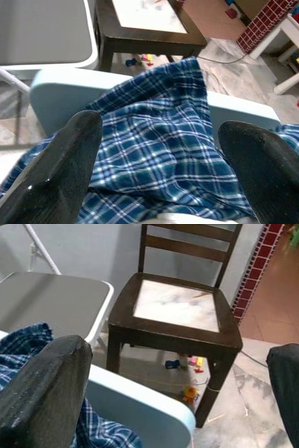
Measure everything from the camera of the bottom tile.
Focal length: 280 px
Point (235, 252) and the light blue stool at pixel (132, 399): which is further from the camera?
Point (235, 252)

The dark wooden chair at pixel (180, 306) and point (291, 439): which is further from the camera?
The dark wooden chair at pixel (180, 306)

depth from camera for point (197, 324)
89.1 centimetres

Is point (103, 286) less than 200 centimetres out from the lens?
Yes

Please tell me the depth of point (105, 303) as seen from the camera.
92.3 centimetres

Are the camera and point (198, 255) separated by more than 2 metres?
No

